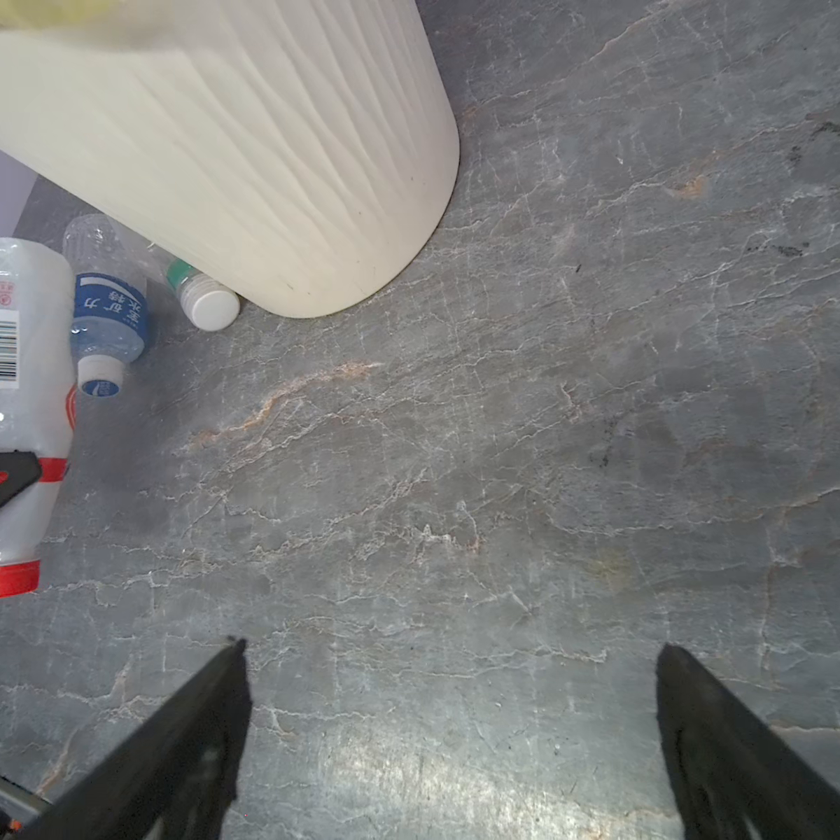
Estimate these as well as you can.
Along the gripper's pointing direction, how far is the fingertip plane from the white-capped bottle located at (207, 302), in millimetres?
About 303mm.
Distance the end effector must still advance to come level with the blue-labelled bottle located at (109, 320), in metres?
That'd be 0.322m.
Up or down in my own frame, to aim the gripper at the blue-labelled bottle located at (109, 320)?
Shift down.
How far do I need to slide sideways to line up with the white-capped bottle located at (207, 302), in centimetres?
Best guess: 18.7cm left.
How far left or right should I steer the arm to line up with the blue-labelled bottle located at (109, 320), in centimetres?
My estimate is 28.1cm left.
